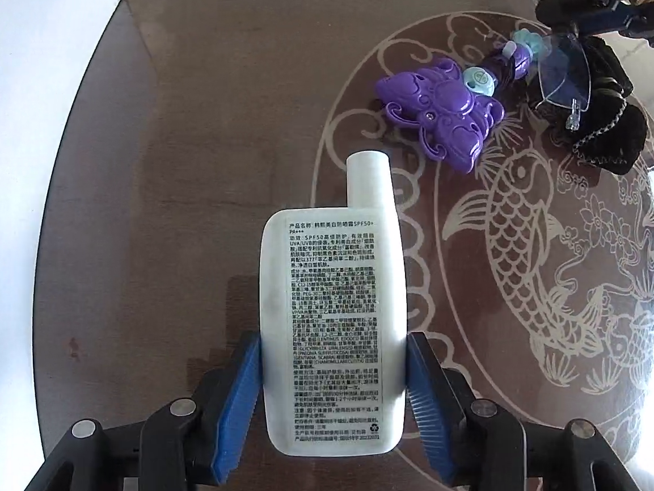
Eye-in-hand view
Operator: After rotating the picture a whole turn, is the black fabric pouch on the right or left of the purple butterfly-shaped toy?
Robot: Right.
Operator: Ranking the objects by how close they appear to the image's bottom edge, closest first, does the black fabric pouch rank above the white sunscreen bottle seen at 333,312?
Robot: No.
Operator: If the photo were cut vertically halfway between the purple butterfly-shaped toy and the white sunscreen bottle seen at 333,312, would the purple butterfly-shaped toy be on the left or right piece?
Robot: Right.
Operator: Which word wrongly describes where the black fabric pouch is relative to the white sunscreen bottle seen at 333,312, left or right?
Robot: Left.
